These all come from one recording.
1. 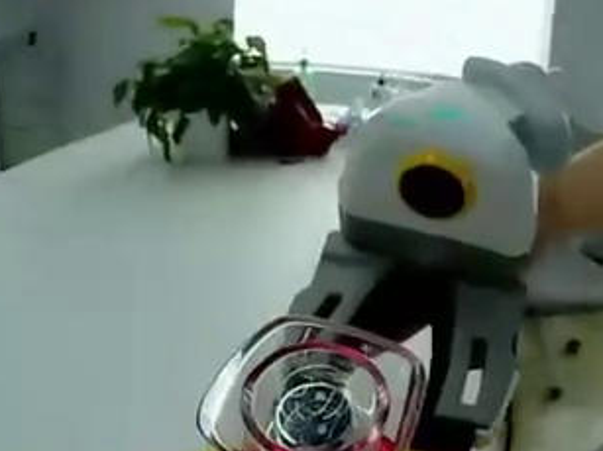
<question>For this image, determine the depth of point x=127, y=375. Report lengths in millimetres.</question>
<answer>336 millimetres.</answer>
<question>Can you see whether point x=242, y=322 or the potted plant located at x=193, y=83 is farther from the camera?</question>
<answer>The potted plant located at x=193, y=83.</answer>
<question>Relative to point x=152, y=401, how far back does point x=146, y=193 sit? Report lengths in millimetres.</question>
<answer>447 millimetres.</answer>
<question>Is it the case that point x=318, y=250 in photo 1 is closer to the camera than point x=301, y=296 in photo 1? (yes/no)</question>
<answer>No.</answer>
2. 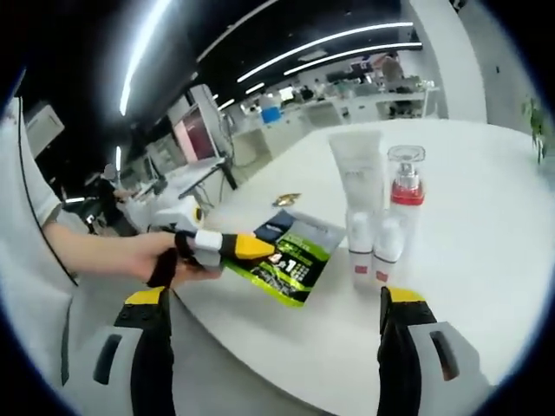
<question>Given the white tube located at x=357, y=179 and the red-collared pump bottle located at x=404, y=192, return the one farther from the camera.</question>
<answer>The white tube.</answer>
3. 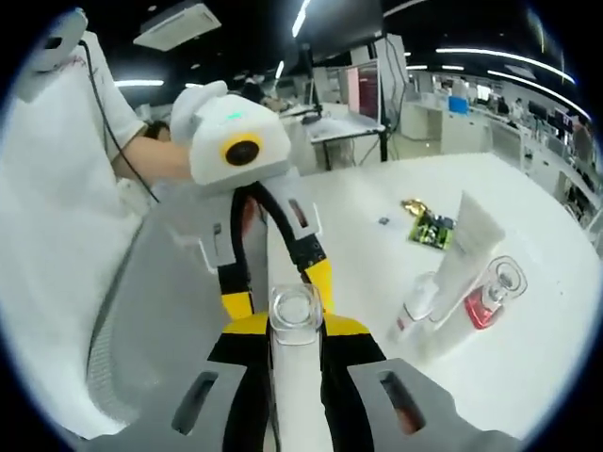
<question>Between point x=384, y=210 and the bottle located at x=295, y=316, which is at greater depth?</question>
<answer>Point x=384, y=210.</answer>
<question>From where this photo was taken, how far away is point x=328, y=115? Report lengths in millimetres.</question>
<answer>871 millimetres.</answer>
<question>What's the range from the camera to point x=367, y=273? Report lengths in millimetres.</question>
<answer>312 millimetres.</answer>
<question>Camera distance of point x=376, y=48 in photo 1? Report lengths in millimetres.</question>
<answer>2128 millimetres.</answer>
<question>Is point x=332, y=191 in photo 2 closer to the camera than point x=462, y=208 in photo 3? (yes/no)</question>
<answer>No.</answer>
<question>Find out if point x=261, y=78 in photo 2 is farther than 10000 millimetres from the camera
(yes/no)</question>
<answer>No.</answer>
